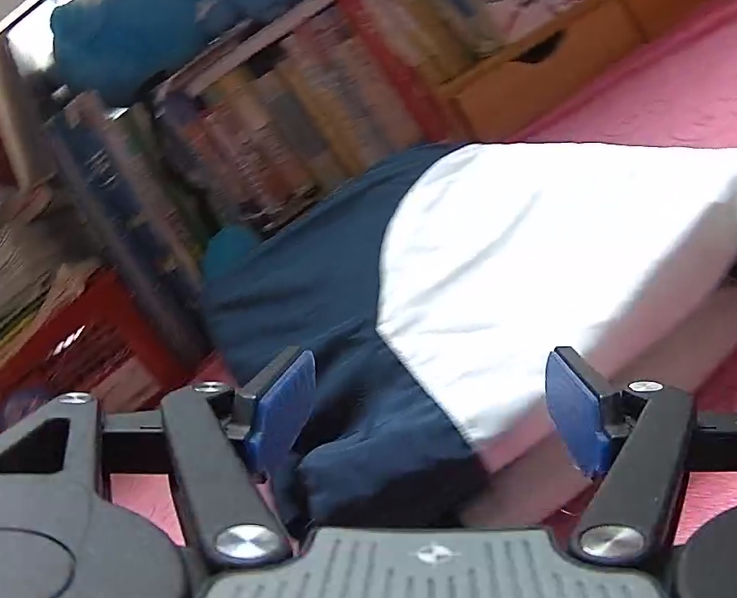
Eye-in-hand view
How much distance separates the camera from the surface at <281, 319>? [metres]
0.30 m

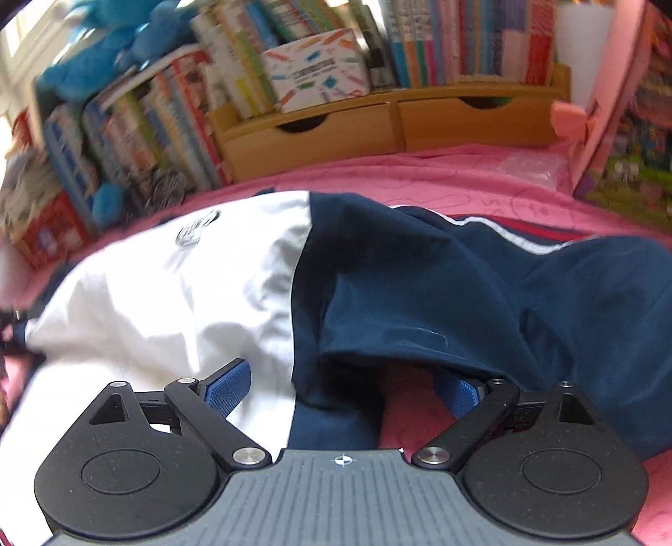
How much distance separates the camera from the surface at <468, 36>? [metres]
0.28 m

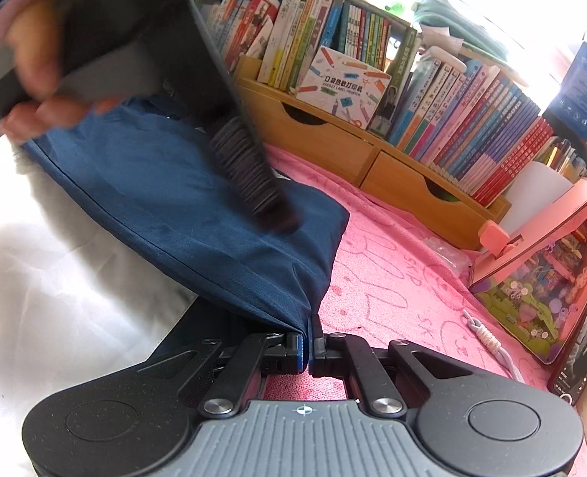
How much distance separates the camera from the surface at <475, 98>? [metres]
0.35 m

